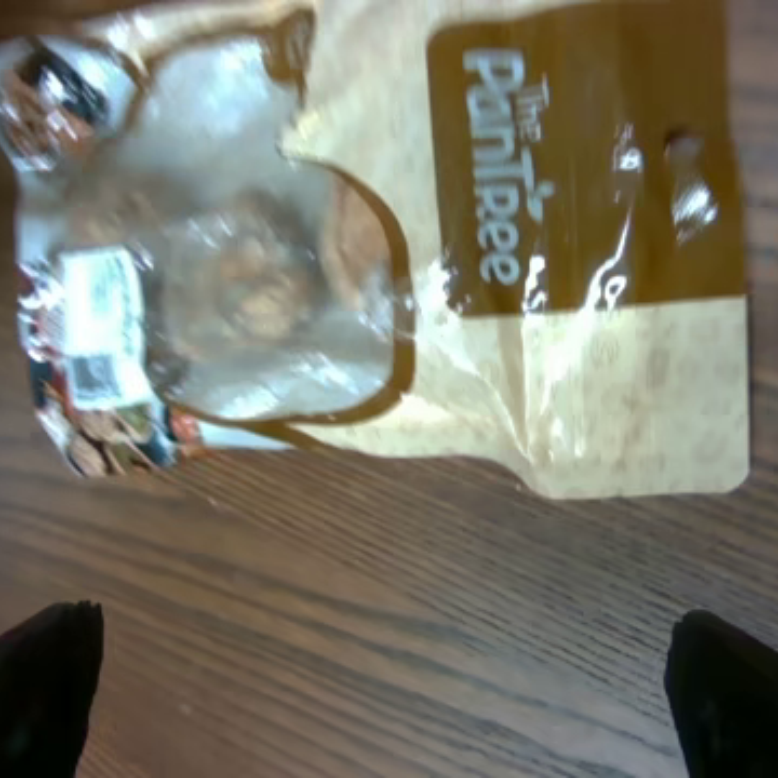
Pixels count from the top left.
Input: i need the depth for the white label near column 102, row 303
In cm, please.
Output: Maybe 21.9 cm.
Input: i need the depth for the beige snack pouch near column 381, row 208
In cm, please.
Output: Maybe 17.6 cm.
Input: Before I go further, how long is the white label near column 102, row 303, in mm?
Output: About 51 mm, I think.
